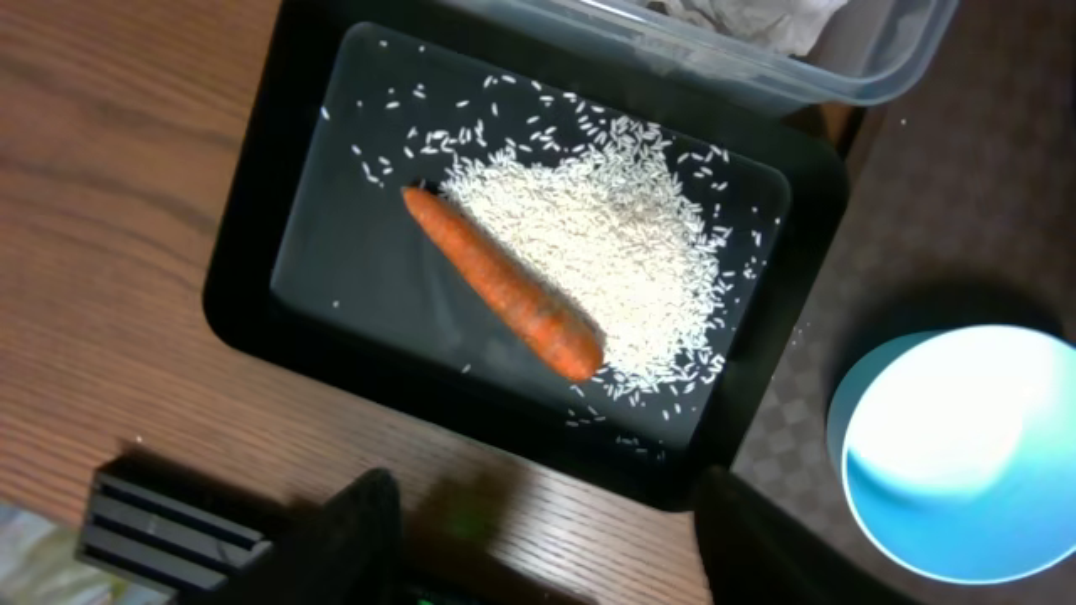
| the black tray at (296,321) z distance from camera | 303 mm |
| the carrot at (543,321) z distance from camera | 267 mm |
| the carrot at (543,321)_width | 24 mm |
